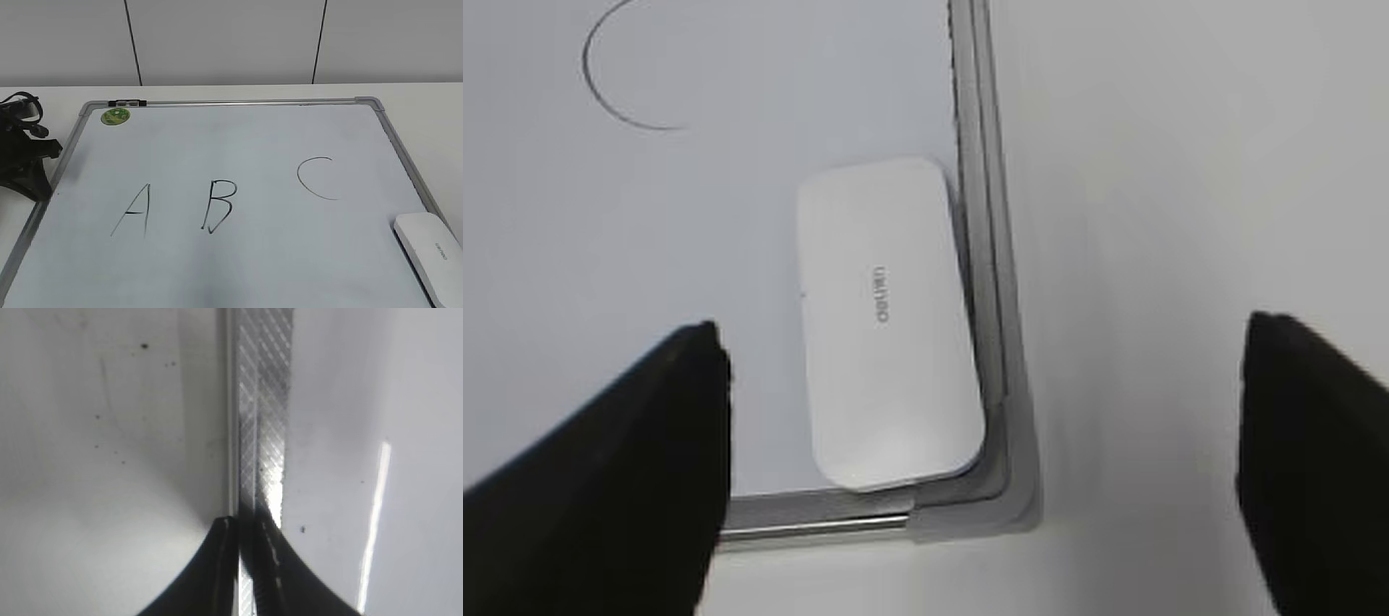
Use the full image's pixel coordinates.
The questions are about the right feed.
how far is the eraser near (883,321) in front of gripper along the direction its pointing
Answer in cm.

19.0 centimetres

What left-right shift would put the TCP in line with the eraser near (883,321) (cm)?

left: 3.1 centimetres

